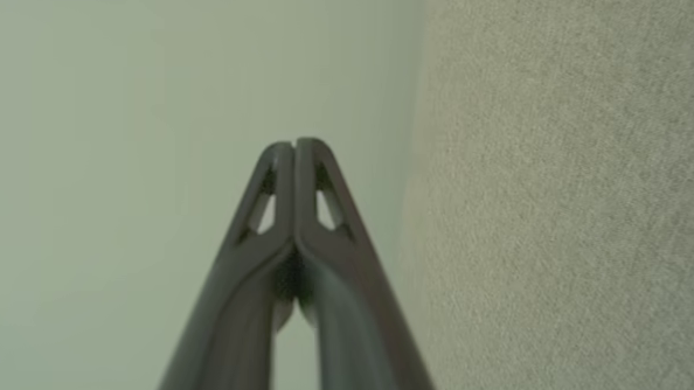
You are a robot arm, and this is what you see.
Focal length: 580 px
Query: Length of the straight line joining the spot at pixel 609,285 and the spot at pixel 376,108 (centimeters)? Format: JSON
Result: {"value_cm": 62.4}
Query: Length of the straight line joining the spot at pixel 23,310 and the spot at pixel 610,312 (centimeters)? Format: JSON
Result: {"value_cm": 97.4}
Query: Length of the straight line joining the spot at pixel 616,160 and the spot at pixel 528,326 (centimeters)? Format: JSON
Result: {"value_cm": 10.7}
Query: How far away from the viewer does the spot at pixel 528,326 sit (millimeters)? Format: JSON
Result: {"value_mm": 294}
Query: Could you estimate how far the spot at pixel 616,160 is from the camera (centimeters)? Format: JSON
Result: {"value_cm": 21.7}
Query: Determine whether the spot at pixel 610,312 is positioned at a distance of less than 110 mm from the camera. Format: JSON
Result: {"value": false}
